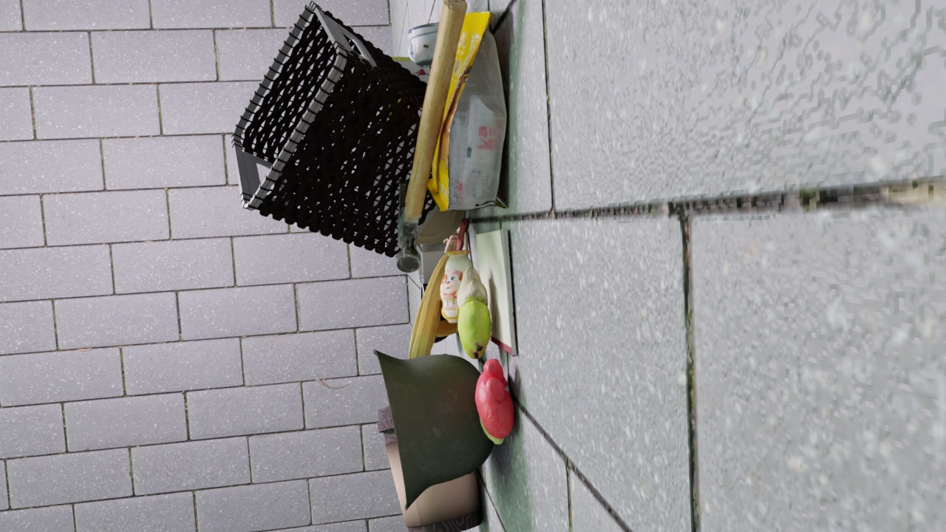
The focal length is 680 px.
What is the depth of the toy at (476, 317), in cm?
90.0
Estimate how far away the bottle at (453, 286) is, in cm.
102.0
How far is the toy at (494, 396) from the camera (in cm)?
84.4
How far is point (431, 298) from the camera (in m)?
1.107
